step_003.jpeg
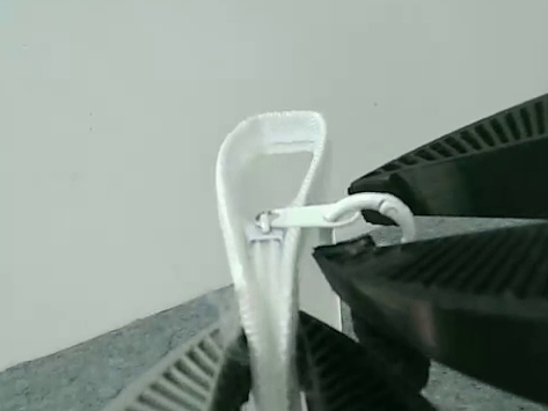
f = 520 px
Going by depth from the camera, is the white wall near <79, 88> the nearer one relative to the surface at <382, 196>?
no

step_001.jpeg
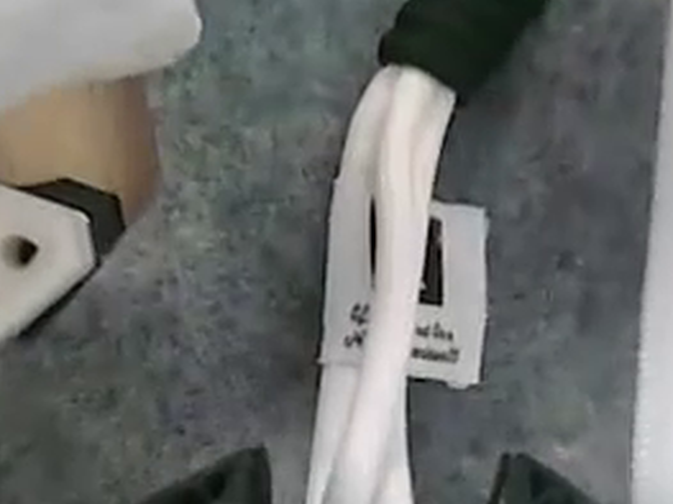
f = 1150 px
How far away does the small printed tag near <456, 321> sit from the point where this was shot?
~18.5 cm

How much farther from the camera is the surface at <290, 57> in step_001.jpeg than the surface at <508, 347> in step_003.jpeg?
11.7 cm

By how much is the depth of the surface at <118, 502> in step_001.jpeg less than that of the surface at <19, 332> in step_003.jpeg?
25.9 cm

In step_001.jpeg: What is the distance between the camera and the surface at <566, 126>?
~19.0 cm

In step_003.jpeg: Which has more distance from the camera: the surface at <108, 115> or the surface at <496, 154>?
the surface at <108, 115>

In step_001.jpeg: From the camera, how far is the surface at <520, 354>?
~18.9 cm

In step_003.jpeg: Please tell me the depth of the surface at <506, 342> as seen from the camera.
~7.2 cm

